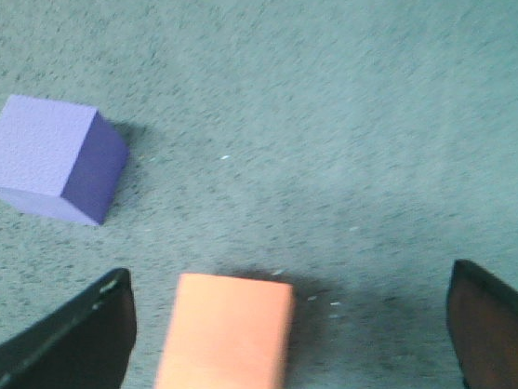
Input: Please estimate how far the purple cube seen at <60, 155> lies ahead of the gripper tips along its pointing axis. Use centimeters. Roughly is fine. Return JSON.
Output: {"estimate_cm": 16}
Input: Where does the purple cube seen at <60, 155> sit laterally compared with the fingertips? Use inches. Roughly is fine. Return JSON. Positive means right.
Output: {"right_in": -6}
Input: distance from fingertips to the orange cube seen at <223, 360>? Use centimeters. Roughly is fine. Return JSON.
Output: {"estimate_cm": 13}
